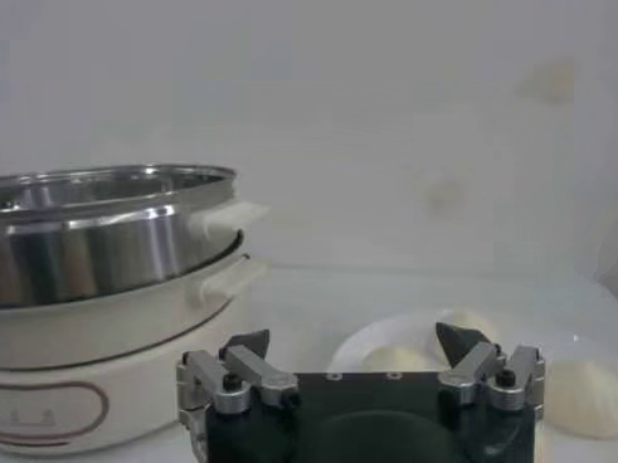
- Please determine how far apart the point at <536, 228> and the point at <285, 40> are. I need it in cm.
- 53.2 centimeters.
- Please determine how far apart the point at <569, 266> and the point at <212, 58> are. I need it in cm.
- 72.1 centimeters.
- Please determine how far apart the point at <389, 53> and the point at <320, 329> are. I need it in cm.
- 44.8 centimeters.
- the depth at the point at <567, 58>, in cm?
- 60.6 centimeters.
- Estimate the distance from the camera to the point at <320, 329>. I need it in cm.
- 56.4 centimeters.
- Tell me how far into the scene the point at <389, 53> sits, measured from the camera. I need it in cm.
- 66.8 centimeters.
